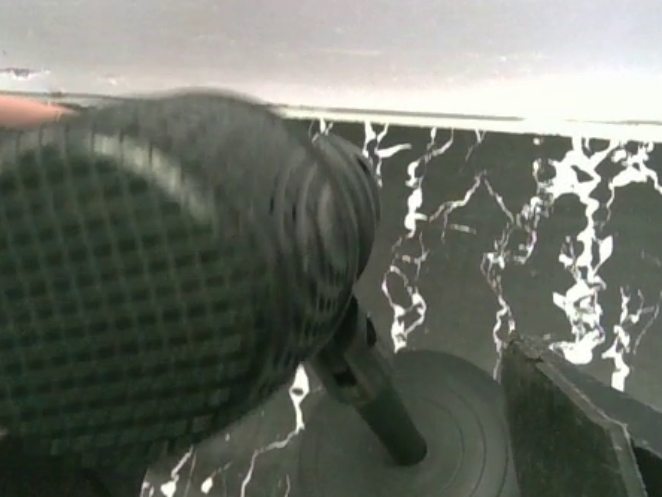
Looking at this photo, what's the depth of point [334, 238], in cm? 8.8 centimeters
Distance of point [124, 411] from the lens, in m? 0.064 meters
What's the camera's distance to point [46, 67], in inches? 21.9 inches
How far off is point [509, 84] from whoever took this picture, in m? 0.418 meters
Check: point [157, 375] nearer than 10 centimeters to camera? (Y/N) Y
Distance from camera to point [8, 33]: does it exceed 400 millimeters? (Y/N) Y
